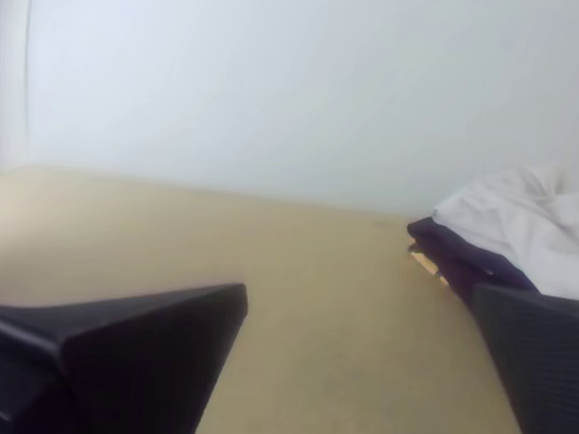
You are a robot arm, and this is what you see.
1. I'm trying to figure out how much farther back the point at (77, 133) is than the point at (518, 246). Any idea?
70.1 cm
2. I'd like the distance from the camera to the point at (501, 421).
19.8 cm
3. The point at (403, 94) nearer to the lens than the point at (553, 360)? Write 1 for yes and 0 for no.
0
